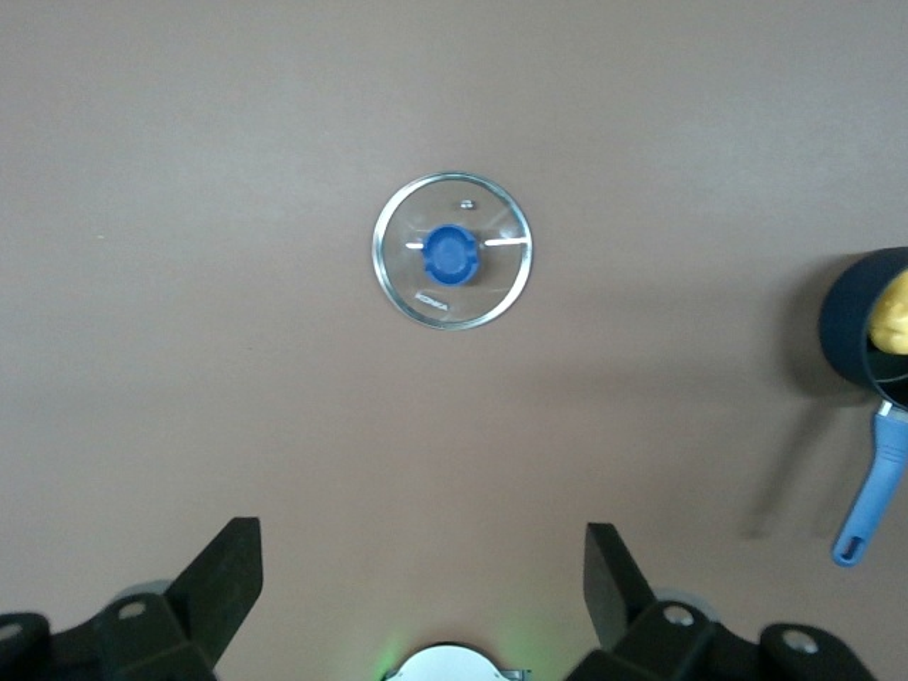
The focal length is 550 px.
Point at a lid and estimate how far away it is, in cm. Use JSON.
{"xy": [490, 277], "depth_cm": 61.5}
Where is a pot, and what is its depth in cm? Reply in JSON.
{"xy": [847, 334], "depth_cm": 55.8}
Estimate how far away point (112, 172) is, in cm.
60.4
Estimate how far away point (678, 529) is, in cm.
67.4
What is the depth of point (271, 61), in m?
0.574
